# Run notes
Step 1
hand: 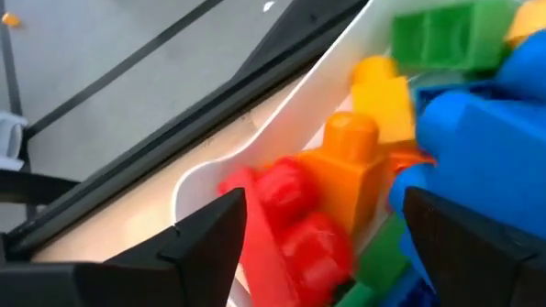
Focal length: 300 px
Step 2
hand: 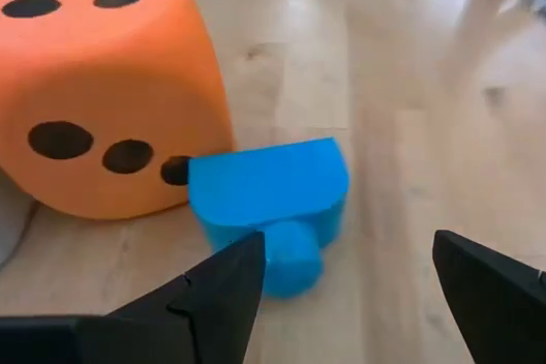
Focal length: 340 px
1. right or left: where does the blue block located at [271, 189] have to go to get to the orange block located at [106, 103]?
left
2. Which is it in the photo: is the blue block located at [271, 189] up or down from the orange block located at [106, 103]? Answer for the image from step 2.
down
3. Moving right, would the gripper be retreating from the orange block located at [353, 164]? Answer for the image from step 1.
Nope
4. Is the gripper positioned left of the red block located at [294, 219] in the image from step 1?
Nope
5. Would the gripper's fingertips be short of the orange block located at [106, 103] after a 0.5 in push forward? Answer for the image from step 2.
Yep
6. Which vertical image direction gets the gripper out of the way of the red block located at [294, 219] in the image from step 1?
up
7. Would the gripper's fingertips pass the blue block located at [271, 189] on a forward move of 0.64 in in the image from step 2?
Nope
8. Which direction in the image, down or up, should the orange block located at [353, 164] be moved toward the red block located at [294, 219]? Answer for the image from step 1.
down
